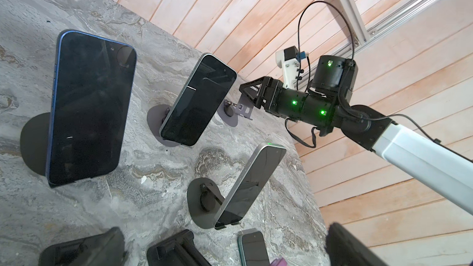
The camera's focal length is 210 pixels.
**Question:** In gripper coordinates, how is the black phone stand seen at <176, 261> offset from the fingertips?
**Answer:** left 62 mm, down 182 mm and forward 93 mm

